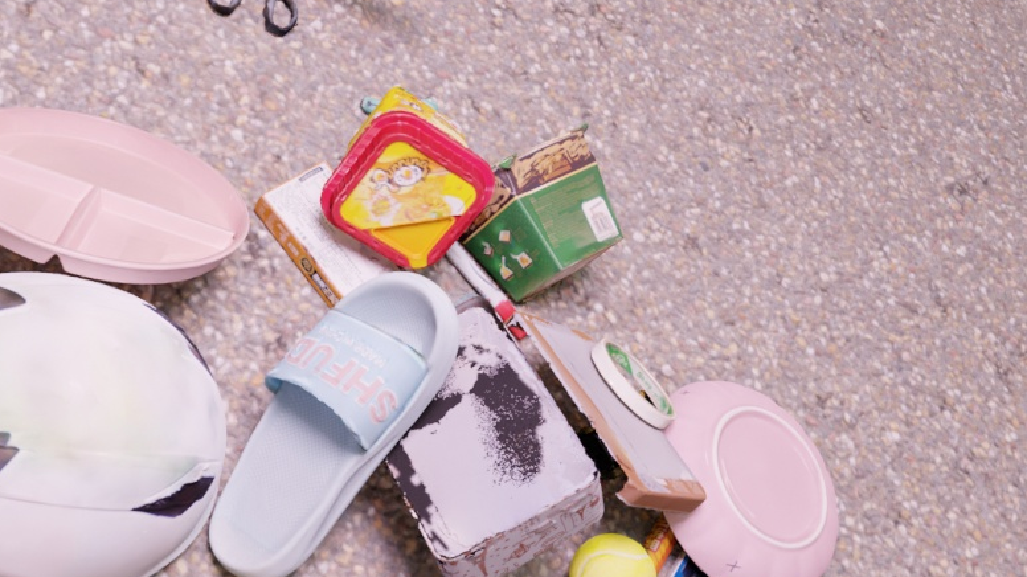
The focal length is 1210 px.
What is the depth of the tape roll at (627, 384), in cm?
98.9
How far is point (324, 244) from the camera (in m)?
0.99
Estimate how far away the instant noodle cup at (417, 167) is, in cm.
100.0
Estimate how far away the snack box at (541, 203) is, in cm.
104.8
